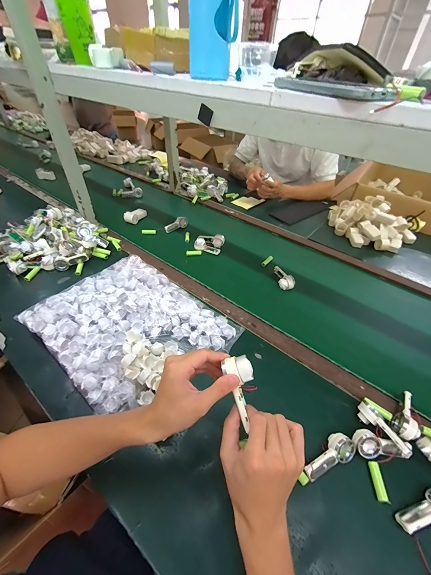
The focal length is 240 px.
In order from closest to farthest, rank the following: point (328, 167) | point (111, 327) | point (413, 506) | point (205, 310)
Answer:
point (413, 506) < point (111, 327) < point (205, 310) < point (328, 167)

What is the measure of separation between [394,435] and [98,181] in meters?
1.612

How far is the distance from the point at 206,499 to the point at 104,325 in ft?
1.209

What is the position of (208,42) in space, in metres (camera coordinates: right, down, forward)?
(-0.011, -0.416, 0.415)

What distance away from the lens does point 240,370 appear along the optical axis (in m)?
0.321

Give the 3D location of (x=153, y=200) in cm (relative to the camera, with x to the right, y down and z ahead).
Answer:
(-29.2, -41.3, 115.4)

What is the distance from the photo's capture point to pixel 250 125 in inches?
15.21

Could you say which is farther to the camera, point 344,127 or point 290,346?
point 290,346

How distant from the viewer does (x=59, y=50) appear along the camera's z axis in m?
0.610

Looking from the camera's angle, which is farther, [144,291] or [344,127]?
[144,291]

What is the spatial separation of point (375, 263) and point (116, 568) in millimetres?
1000

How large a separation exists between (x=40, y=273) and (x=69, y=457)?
57.7 centimetres

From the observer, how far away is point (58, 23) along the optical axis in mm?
573

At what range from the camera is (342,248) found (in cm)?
87.3

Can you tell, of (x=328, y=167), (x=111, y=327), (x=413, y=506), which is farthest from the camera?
(x=328, y=167)

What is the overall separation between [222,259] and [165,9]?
0.821 meters

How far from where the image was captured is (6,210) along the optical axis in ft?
3.850

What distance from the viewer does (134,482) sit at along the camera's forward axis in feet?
1.271

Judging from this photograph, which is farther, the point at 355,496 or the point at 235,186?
the point at 235,186

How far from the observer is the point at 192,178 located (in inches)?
47.21

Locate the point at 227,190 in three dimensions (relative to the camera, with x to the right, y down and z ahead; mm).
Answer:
(58, -463, 1164)

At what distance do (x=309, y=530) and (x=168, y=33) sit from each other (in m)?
0.900

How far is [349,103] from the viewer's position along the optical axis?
297 mm
